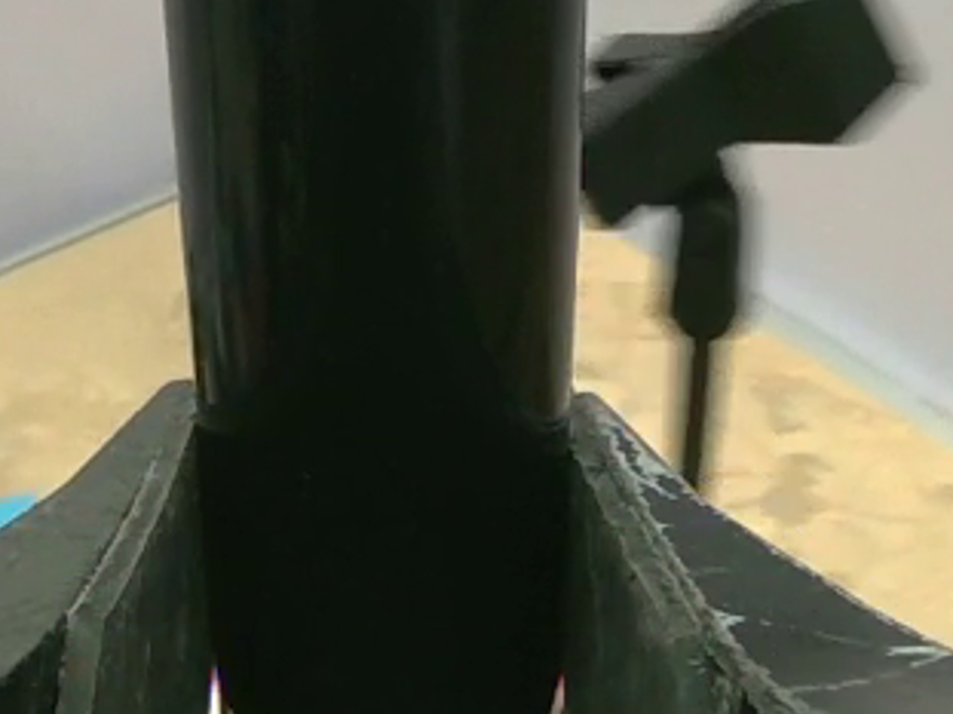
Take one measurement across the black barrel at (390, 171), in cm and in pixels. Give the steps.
True span ≈ 3.2 cm
Endpoints: (179, 171), (574, 171)
Span in the image = 574 - 179 = 395 px
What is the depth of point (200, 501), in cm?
11.8
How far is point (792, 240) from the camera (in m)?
0.709
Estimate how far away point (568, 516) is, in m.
0.124
